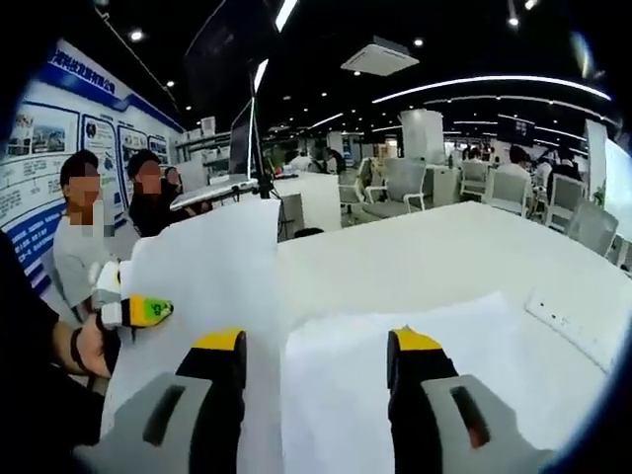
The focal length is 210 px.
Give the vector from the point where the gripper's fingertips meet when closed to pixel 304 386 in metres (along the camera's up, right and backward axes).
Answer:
(-0.084, -0.022, -0.035)

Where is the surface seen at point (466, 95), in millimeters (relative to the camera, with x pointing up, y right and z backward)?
(3564, 3690, -3143)

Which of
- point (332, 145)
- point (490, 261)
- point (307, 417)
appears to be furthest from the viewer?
point (332, 145)

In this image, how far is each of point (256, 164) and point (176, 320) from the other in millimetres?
662

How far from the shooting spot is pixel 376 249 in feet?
1.37

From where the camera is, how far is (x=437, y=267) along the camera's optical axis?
1.067 feet

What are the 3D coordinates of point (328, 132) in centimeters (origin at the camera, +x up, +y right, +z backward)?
(284.3, 31.6, -499.8)

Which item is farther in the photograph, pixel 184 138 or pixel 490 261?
pixel 184 138

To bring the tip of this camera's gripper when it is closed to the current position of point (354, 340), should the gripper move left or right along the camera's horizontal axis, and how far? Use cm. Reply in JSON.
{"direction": "right", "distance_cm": 3.1}

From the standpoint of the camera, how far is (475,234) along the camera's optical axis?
0.43 metres

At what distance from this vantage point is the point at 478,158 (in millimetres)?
2573

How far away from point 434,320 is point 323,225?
1926 mm

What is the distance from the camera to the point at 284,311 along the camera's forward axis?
0.27 metres

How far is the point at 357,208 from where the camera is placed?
263.6 centimetres

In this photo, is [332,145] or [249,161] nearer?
[249,161]

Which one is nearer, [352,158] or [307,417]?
[307,417]

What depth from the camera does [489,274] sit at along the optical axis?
274 millimetres

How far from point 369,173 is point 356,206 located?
468 mm

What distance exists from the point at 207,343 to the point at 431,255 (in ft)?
1.30

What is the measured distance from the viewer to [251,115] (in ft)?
1.61

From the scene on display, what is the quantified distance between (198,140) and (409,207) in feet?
14.62

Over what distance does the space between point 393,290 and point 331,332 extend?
11.7 centimetres

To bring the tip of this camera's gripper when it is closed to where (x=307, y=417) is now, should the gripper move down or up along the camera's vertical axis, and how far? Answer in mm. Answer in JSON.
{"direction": "down", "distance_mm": 97}

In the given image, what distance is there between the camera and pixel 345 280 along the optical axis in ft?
1.07

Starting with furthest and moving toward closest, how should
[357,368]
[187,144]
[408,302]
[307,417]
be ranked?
1. [187,144]
2. [408,302]
3. [357,368]
4. [307,417]

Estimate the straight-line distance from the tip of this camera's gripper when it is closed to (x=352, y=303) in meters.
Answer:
0.15

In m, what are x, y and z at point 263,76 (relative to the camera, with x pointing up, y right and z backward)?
(3.046, -0.989, -2.899)
